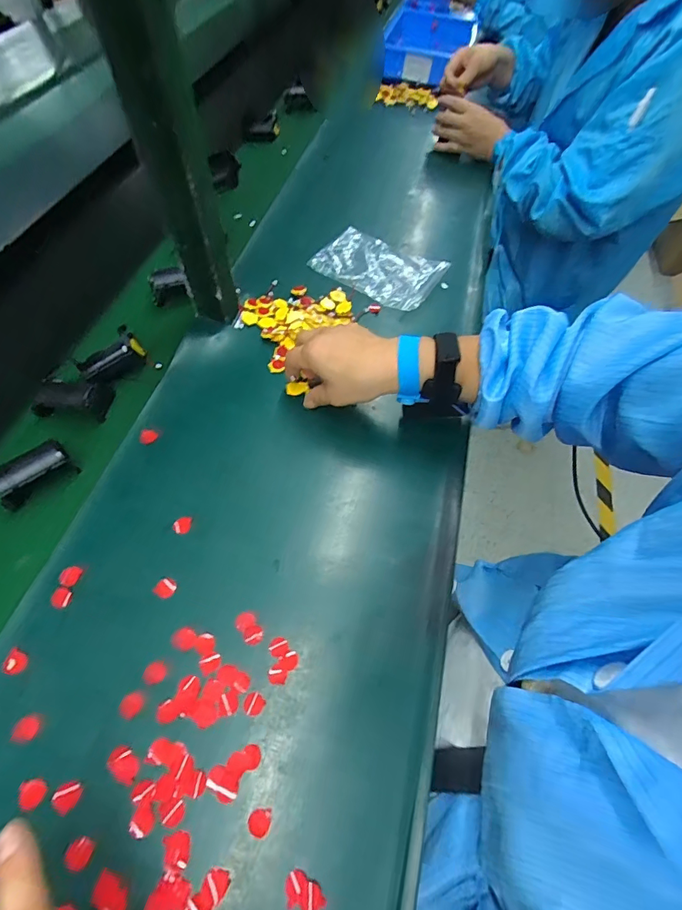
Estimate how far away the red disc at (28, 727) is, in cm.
31.8
